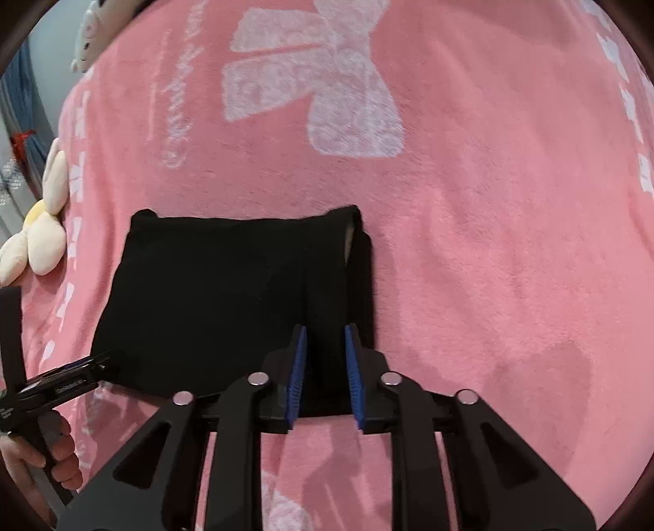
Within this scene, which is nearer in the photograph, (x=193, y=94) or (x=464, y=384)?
(x=464, y=384)

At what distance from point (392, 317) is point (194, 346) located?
155 mm

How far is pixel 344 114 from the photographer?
216 mm

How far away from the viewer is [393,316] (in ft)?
0.579

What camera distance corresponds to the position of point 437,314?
0.163m

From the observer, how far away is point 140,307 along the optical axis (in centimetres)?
20.0

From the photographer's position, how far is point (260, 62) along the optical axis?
21.6 centimetres

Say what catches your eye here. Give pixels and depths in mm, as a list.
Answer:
- large bow [319, 86]: 214 mm

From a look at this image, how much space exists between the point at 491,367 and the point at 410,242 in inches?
4.60

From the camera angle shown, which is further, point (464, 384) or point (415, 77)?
point (415, 77)

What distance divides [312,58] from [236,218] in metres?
0.198

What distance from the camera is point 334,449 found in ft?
0.417

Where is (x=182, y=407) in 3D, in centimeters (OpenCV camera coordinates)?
(-4.5, 4.5, 6.1)

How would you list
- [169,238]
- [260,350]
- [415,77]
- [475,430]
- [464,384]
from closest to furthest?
[475,430], [464,384], [260,350], [415,77], [169,238]

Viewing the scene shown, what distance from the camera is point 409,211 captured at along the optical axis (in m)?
0.205

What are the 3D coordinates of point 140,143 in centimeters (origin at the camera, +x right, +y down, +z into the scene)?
(-26.5, -17.6, 25.8)

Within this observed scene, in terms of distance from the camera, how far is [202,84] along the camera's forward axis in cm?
23.1

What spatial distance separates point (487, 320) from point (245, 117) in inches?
11.88
